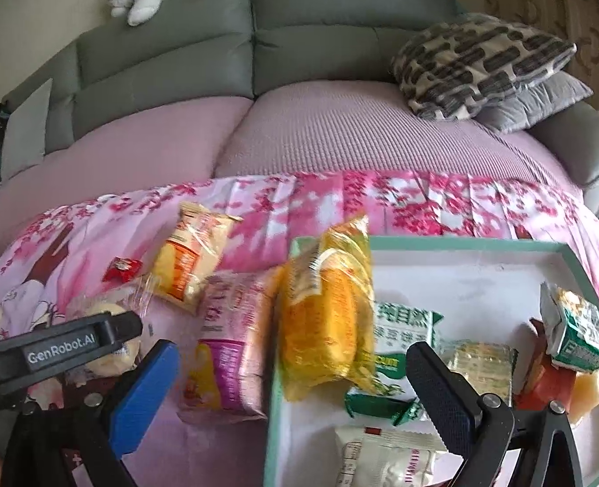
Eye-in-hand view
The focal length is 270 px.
- depth offset the grey sofa located at [240, 38] relative to the patterned cushion located at [480, 64] (centimeters): 37.4
- sensor-to-green biscuit pack located at [400, 335] distance (centimeters): 14.6
- the yellow cake pack located at [329, 317] observed depth (centimeters): 13.1
- the white packet located at [382, 472] distance to camera (centimeters): 9.5
- the green-edged white tray located at [462, 243] distance from viewpoint (centimeters): 20.1
